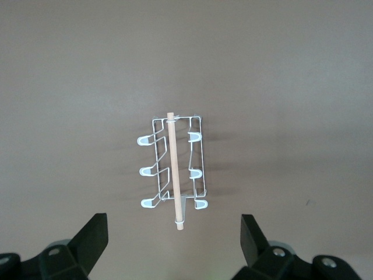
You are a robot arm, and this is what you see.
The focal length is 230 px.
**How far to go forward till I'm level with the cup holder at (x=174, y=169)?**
0.301 m.

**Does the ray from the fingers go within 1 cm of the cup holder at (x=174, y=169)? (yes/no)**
No.

